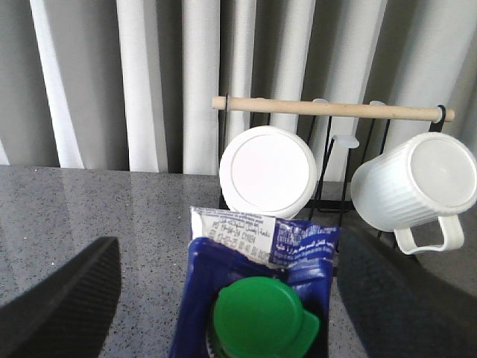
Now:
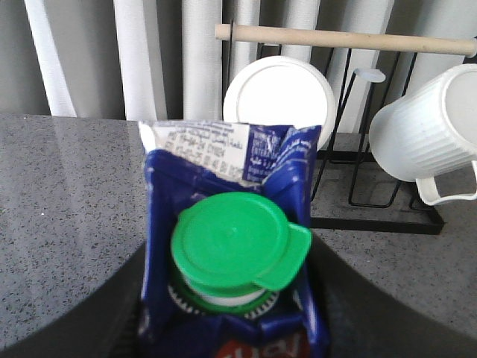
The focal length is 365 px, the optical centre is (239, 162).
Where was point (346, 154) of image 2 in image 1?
[333, 203]
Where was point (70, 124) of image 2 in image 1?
[78, 175]
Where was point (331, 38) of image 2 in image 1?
[313, 108]
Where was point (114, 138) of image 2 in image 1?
[118, 189]
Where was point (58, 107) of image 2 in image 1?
[67, 159]
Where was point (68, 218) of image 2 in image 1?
hidden
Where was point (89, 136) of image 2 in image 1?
[96, 187]
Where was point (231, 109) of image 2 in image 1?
[226, 172]
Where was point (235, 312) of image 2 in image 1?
out of view
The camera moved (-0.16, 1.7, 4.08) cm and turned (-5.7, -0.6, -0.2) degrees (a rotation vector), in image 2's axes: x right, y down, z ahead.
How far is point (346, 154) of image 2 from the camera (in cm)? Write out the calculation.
In image 1: (333, 203)
Lens distortion: small
Corrected for the turn = (333, 203) rotated by (5.7, 0.6, 0.2) degrees = (336, 167)
Shift in y = 167 − 154 = 13 px
Pixels from centre = 167 − 162 = 5 px
Depth = (focal length × move down − pixels from centre × move ahead) / shift = (365 × 1.7 − 5 × 4.08) / 13 = (620.5 − 20.4) / 13 = 600.1 / 13 = 46.2 cm
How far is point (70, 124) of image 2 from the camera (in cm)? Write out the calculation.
In image 1: (78, 175)
Lens distortion: small
Corrected for the turn = (78, 175) rotated by (5.7, 0.6, 0.2) degrees = (82, 138)
Shift in y = 138 − 124 = 14 px
Pixels from centre = 138 − 162 = -24 px
Depth = (focal length × move down − pixels from centre × move ahead) / shift = (365 × 1.7 − (-24) × 4.08) / 14 = (620.5 − (-97.92)) / 14 = 718.42 / 14 = 51.3 cm
